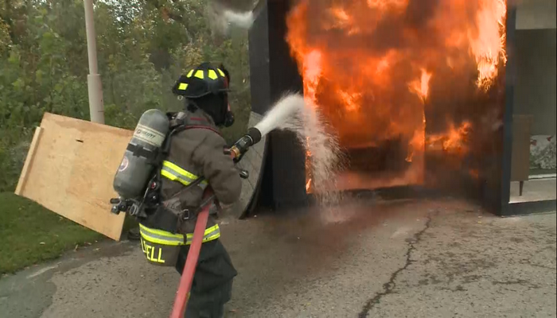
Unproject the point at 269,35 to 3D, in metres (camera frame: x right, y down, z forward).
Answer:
(-0.11, -1.42, 5.36)

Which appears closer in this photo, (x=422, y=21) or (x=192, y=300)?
(x=192, y=300)

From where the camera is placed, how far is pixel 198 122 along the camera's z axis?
2.79 meters

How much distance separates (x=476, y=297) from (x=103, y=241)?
3.74m

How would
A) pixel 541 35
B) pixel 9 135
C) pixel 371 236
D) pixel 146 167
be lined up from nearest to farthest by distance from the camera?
pixel 146 167 < pixel 371 236 < pixel 9 135 < pixel 541 35

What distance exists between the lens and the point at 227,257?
3035mm

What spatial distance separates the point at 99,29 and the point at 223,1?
5.00 feet

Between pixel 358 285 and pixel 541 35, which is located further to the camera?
pixel 541 35

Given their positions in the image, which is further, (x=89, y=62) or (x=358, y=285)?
(x=89, y=62)

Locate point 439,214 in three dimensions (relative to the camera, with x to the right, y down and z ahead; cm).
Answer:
(197, 68, 570)

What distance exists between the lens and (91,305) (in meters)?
3.69

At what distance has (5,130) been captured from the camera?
5.99 meters

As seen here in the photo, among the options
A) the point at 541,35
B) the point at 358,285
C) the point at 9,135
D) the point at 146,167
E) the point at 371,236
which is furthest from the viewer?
the point at 541,35

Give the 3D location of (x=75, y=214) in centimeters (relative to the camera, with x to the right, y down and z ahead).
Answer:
(-218, 59, 501)

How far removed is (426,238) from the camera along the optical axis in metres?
4.88

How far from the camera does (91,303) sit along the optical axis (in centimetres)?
372

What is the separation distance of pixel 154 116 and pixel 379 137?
4246 mm

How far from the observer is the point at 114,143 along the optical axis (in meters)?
4.85

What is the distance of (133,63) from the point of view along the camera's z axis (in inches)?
244

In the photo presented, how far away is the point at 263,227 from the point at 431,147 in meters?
2.79

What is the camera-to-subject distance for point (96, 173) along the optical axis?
194 inches

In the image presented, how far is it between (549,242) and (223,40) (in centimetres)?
447

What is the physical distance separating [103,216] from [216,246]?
2.33 metres
